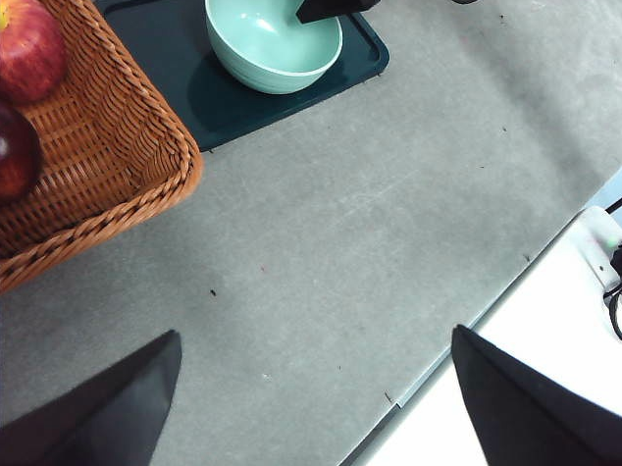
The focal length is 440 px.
[request] What is the depth separation between the bare desk at <370, 243> and the surface at <591, 92>, the farther of the two?
[reply] 21.8 centimeters
[request] Report the point-to-point distance between the surface at <67, 364> and the bare desk at <370, 243>.
[reply] 24.8 centimeters
[request] what depth is the surface at <67, 364> at
[reply] 28.7 centimeters
[request] What's the distance from my viewpoint to the surface at <501, 39>?
[reply] 58.9 centimeters
